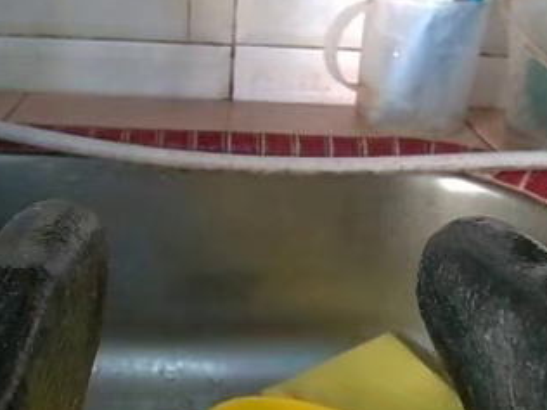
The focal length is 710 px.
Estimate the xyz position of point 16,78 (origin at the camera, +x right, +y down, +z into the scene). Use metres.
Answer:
(-0.167, -0.082, 0.439)

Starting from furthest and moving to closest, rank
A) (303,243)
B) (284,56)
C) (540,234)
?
(284,56) → (303,243) → (540,234)

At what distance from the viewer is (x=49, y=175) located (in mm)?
377

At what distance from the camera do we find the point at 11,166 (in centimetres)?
37.4

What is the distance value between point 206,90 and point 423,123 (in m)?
0.141

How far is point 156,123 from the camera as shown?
0.408 m

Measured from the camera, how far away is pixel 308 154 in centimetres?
39.3

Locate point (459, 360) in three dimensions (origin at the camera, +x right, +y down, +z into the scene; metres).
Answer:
(0.025, 0.021, 0.095)

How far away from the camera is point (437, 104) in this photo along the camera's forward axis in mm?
401

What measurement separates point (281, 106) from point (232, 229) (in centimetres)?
9.9

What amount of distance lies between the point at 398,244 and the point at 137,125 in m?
0.167

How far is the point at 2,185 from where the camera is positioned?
37.8 cm

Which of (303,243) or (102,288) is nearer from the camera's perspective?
(102,288)

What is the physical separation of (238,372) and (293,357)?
0.035 meters

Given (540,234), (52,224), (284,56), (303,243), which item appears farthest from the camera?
(284,56)

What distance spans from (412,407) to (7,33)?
0.331 m

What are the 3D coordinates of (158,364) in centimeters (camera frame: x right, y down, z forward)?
(-6.9, 9.5, 41.8)

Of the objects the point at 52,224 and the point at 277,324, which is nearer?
the point at 52,224

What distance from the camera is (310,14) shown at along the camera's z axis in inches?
17.40

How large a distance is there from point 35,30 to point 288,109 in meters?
0.169

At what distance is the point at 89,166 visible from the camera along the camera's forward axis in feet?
1.235

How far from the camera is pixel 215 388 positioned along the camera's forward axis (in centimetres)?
41.5
